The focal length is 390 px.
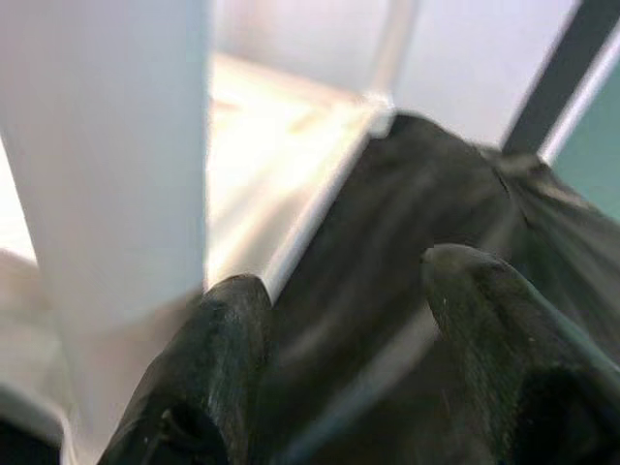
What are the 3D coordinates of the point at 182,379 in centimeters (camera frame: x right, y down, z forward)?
(-1.9, 2.3, 5.9)

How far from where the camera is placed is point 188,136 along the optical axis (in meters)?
0.075

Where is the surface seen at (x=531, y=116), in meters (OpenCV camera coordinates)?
(0.344, -0.172, 0.610)

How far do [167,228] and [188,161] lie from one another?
1.4cm

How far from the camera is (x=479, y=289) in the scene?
75 millimetres

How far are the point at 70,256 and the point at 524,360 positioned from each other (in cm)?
8.2

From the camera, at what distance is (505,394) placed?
0.207ft

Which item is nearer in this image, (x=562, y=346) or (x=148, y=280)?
(x=562, y=346)

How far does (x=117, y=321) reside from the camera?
0.273 feet

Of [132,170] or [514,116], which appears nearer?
[132,170]

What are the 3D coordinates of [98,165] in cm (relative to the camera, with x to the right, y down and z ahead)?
(-3.7, -1.1, 6.8)

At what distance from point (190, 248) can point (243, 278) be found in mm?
14

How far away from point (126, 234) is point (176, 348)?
0.082 feet

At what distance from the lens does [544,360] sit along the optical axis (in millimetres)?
58

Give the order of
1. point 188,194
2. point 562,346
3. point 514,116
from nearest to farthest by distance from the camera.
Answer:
point 562,346 → point 188,194 → point 514,116

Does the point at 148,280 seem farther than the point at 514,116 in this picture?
No

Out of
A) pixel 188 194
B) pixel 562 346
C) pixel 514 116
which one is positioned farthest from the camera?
pixel 514 116

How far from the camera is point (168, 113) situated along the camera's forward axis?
69mm

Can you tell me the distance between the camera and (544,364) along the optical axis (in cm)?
5.8

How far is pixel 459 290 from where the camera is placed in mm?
80

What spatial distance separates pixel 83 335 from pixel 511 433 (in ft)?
0.280

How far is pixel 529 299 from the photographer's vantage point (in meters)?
0.068
